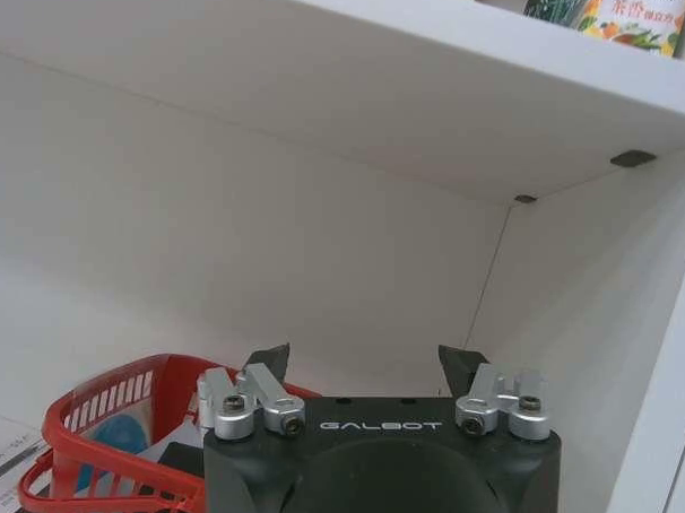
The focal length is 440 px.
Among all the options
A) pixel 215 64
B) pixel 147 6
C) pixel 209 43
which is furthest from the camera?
pixel 215 64

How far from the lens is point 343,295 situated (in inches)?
15.72

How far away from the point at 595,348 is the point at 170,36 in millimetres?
263

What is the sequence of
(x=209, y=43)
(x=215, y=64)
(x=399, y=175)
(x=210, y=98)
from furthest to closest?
(x=399, y=175), (x=210, y=98), (x=215, y=64), (x=209, y=43)

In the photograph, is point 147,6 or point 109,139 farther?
point 109,139

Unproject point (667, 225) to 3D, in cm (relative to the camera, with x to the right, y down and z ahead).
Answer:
(12.8, -1.2, 17.2)

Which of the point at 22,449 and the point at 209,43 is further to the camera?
the point at 22,449

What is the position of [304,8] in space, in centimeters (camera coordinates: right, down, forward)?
(-1.4, -9.3, 16.4)

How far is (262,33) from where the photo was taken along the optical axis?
197 millimetres

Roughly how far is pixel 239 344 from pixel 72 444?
0.188m

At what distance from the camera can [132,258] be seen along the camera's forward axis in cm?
40.9

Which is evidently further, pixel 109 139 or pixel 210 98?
pixel 109 139

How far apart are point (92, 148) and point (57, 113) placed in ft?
0.158

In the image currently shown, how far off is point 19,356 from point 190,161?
0.246 meters

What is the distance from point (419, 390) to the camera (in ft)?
1.298

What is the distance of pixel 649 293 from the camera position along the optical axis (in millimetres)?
170

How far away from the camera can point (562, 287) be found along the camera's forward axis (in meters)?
0.246

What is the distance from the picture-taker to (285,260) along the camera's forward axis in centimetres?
40.2

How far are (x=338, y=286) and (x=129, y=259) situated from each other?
19.6cm

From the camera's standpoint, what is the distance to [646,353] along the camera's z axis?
0.529 ft

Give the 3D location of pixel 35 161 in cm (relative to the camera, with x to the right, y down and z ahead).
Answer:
(-29.0, -9.0, 41.5)

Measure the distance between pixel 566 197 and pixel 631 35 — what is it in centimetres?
10.1

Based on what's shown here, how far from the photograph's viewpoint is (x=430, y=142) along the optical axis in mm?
278
